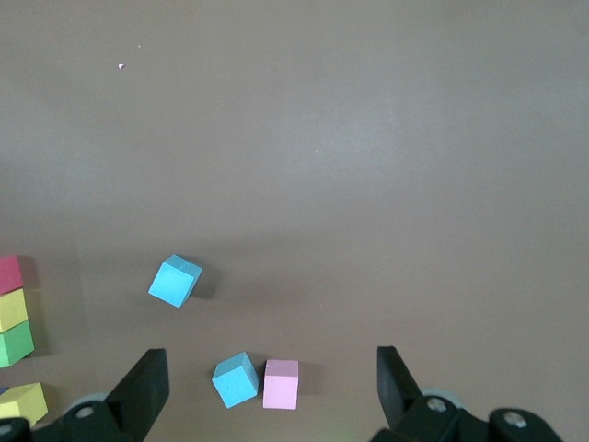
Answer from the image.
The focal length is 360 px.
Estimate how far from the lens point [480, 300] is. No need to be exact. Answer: 67 cm
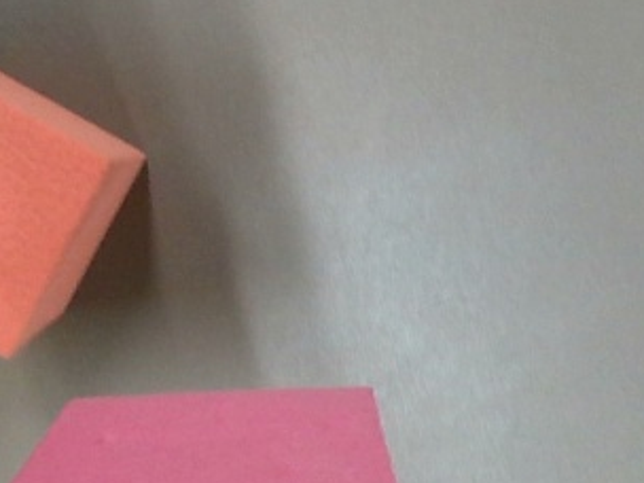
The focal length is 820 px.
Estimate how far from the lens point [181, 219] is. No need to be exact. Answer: 26 cm
